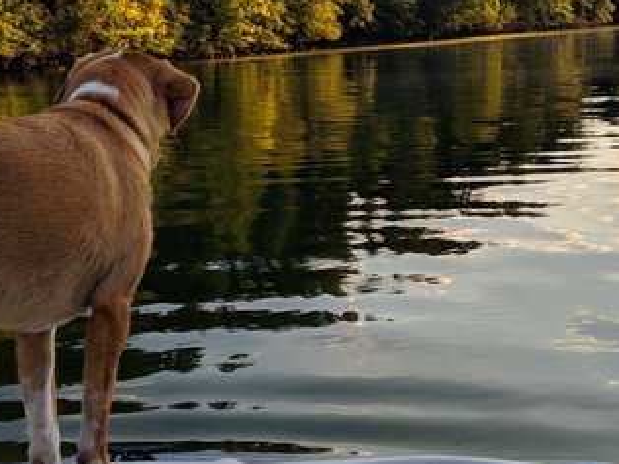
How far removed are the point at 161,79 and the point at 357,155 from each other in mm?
10870

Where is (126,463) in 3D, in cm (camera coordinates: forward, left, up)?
(306, 63, -79)

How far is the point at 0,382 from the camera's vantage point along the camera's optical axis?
5.38 metres

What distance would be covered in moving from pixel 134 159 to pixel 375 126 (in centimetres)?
1527

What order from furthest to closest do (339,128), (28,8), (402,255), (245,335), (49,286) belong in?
(28,8) → (339,128) → (402,255) → (245,335) → (49,286)

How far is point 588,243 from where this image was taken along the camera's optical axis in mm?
8280

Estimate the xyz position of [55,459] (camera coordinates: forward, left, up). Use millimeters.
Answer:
(2737, 780, -696)

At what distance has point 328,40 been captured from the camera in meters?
74.3

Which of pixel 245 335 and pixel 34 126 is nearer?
pixel 34 126

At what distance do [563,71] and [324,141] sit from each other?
66.1 feet

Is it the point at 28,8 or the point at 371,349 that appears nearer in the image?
the point at 371,349

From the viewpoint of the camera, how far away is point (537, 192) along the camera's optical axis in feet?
35.0

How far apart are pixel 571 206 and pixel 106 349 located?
7871 mm

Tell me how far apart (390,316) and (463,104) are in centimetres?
1626

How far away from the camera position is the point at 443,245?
8350 millimetres

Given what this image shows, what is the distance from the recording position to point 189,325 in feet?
20.9

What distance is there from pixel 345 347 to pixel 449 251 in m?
2.58

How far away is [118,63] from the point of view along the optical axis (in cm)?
336

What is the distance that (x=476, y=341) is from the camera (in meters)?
5.86

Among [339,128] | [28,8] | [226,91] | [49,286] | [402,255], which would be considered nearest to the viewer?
[49,286]

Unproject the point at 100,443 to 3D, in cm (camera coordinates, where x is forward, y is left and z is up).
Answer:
(263, 61, -62)

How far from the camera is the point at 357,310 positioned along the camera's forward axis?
6.59m

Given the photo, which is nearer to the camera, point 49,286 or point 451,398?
point 49,286
